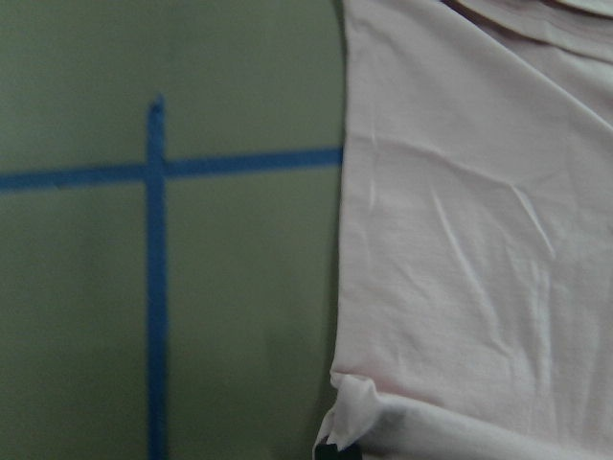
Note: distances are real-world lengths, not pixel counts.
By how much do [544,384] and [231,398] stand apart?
0.487 feet

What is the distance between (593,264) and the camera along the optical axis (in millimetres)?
221

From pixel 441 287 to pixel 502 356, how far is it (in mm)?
42

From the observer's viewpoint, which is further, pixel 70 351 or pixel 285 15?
pixel 285 15

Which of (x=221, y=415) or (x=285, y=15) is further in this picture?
(x=285, y=15)

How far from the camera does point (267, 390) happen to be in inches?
8.43

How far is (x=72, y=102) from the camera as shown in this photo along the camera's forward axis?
23.9 centimetres

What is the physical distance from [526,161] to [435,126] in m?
0.05

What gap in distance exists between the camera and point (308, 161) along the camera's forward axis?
0.23 m

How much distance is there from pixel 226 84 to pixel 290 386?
0.16 meters

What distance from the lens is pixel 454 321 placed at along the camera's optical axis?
21.5 centimetres

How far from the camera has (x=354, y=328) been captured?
0.707ft

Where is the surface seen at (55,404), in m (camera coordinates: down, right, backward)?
(0.083, -0.121, -0.214)

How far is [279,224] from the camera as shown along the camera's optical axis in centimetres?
22.6

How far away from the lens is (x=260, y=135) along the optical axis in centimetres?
23.5

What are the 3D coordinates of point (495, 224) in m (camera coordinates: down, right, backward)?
(-0.004, 0.096, -0.226)

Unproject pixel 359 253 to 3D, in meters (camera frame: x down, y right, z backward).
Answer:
(0.010, 0.026, -0.223)

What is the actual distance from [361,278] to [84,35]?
0.20 meters

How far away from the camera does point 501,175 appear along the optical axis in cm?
23.0

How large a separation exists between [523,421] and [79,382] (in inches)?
8.31

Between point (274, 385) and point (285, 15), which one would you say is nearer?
point (274, 385)
